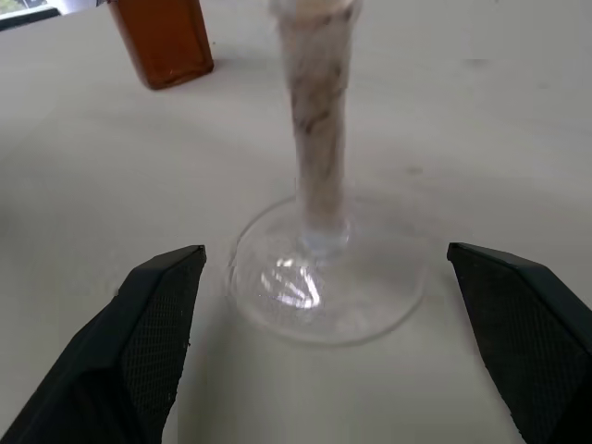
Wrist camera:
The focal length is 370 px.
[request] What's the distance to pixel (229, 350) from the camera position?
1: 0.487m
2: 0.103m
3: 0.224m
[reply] 2
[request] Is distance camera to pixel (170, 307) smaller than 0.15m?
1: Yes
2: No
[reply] 1
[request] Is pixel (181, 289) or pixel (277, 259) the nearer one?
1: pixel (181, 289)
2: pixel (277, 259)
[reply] 1
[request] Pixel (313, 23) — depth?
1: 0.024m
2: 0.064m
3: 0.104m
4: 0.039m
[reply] 2
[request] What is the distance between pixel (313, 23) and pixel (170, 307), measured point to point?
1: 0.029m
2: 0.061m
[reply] 2
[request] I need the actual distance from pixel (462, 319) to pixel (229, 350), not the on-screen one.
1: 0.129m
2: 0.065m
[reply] 2
